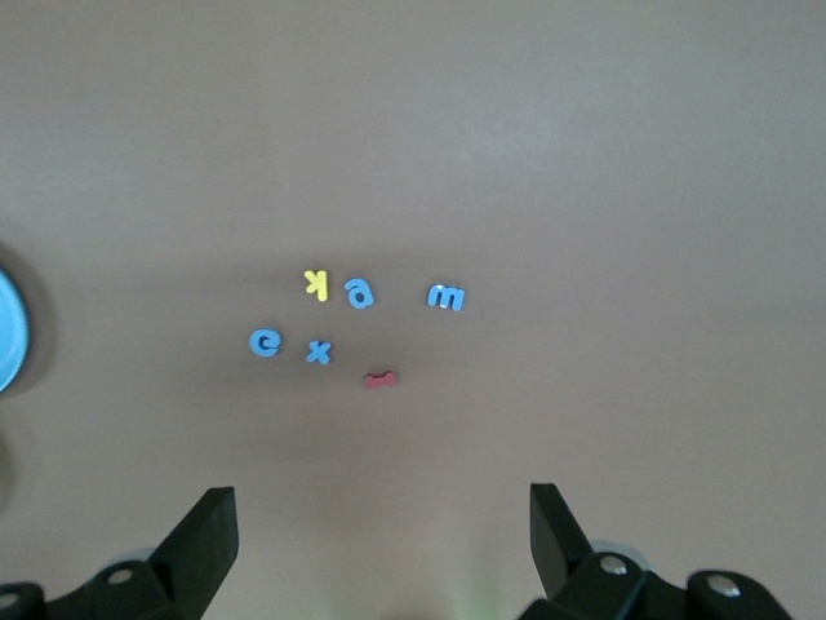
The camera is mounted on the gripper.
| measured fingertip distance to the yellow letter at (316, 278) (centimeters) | 39.5 |
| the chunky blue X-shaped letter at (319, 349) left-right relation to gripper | left |
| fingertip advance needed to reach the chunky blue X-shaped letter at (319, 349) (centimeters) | 39.1 |
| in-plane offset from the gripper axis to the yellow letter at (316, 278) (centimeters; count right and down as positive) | [-9.1, -5.2] |
